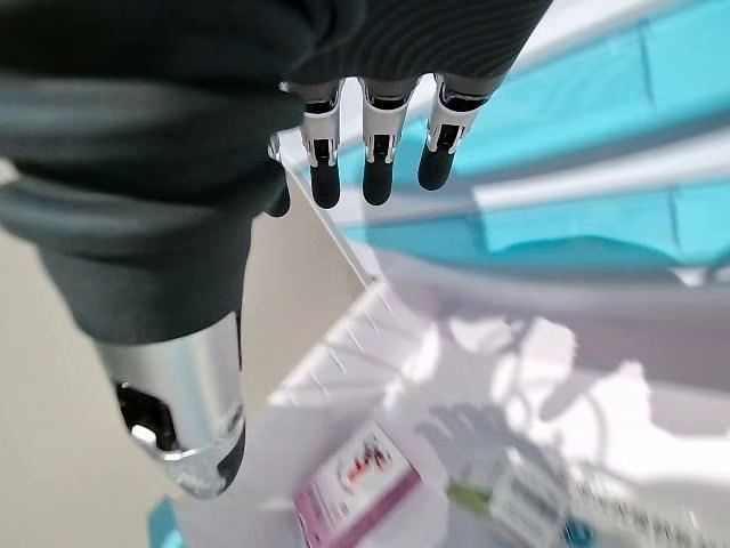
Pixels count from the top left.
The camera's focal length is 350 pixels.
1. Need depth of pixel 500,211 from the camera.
It's about 23.6 cm away.
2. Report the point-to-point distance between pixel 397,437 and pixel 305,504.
Somewhere around 10.1 cm.
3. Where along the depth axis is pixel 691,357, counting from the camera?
25.7 cm.
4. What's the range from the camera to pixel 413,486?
Its depth is about 29.5 cm.
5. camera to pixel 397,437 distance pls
That's 33.7 cm.
